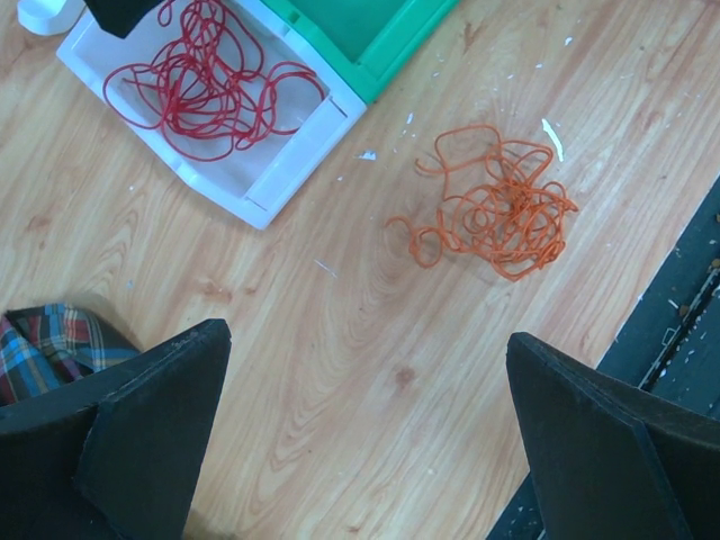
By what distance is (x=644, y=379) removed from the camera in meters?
0.35

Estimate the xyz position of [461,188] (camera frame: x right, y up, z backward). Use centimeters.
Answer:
(7.6, 6.1, -36.4)

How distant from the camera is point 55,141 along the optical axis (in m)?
0.43

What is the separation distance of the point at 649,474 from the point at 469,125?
32.5cm

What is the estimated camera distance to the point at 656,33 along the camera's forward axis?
33.6 centimetres

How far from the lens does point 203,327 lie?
0.14m

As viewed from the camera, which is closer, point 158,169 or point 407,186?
point 407,186

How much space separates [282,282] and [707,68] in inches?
13.54

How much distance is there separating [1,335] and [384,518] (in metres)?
0.34

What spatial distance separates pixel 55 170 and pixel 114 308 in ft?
0.44

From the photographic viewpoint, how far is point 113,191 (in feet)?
1.38

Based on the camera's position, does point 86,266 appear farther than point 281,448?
Yes

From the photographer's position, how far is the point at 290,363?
1.286 feet

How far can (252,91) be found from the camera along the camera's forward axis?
38.8 cm

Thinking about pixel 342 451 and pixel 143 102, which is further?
pixel 342 451

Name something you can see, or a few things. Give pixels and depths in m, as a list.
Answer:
- white bin (316,141): 0.347 m

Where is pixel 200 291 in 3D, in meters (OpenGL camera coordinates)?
(-0.133, -0.018, -0.407)

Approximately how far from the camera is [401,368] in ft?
1.23
